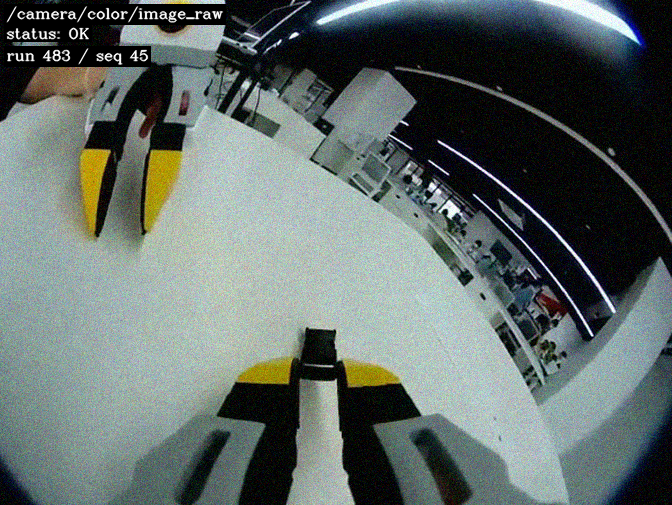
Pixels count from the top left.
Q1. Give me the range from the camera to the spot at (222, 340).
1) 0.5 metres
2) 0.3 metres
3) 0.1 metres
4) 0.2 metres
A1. 3)

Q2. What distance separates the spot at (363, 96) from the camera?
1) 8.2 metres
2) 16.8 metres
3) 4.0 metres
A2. 3)

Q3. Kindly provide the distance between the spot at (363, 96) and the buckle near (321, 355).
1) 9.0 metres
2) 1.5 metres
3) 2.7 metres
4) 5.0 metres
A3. 4)

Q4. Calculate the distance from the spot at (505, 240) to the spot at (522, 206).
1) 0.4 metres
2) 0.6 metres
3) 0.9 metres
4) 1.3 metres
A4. 3)

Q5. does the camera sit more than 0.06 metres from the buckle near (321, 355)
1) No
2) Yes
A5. 2)

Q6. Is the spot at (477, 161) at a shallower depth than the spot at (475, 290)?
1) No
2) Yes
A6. 1)

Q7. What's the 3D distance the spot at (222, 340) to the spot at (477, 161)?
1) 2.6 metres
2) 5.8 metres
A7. 2)

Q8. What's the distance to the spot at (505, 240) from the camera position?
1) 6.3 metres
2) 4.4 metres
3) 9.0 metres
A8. 2)

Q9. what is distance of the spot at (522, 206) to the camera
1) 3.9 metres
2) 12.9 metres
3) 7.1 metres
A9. 1)

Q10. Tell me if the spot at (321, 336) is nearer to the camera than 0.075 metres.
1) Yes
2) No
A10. 2)

